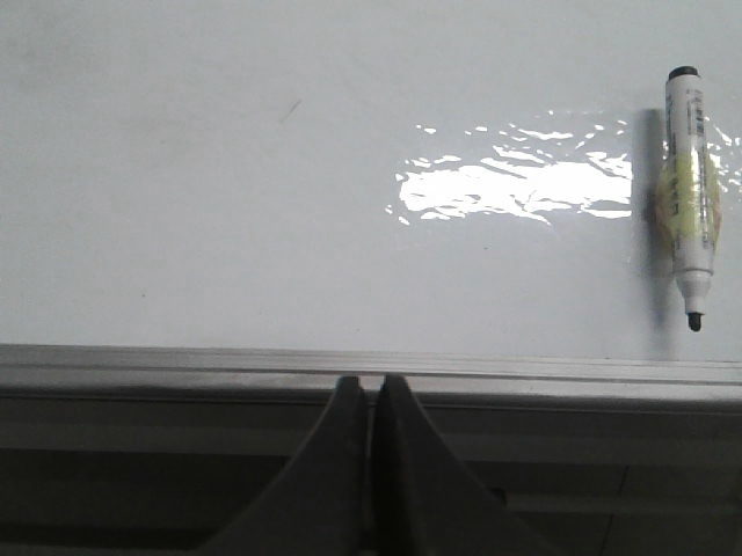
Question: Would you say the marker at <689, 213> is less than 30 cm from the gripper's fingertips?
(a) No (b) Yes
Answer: (b)

